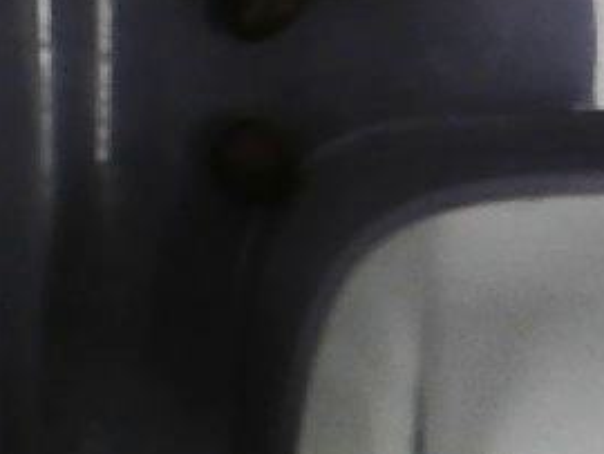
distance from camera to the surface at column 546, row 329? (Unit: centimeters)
13.4cm

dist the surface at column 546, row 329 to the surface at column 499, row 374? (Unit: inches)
0.3in

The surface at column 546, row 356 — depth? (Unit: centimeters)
13.5cm

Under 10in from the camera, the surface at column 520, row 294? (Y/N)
Y

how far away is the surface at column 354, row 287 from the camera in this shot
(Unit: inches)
5.0in

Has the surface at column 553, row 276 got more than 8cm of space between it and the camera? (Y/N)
Y

